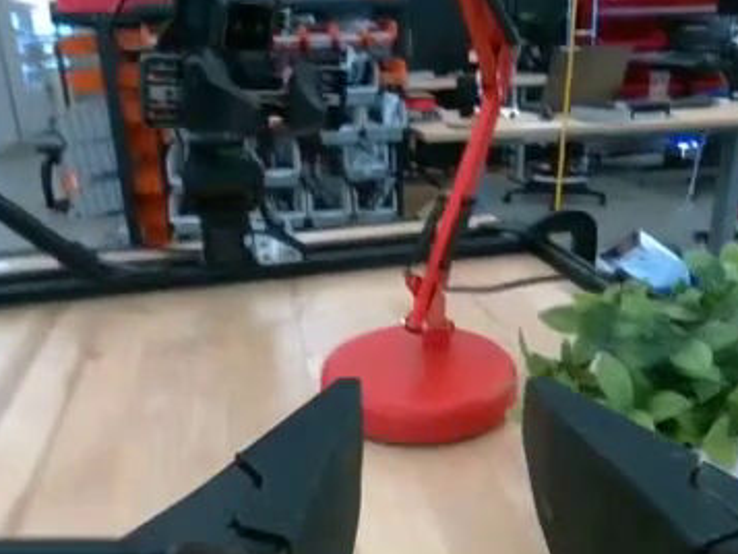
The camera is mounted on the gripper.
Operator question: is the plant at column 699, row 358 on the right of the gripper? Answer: Yes
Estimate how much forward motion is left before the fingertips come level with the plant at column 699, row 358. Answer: Approx. 147 mm
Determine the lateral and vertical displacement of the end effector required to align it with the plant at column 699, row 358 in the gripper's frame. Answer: 120 mm to the right / 66 mm down
